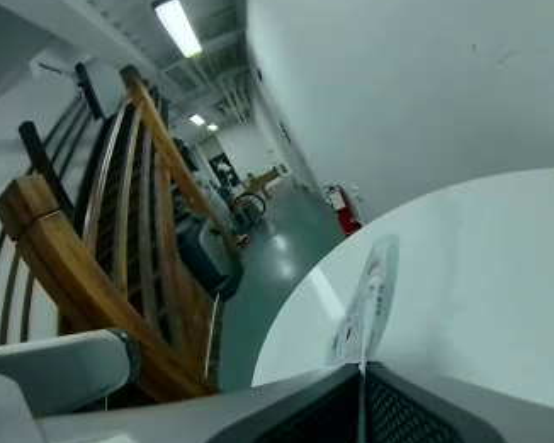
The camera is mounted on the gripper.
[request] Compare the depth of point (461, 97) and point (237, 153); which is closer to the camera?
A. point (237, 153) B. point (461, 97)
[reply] B.
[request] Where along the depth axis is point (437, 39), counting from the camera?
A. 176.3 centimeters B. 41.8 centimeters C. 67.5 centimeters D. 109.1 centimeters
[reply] B.
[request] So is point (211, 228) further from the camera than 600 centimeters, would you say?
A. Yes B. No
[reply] B.
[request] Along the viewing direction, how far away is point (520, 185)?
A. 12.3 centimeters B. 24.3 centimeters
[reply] B.
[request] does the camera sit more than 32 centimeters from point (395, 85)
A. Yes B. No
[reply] A.
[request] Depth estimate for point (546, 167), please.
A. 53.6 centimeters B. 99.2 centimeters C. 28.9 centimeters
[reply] C.
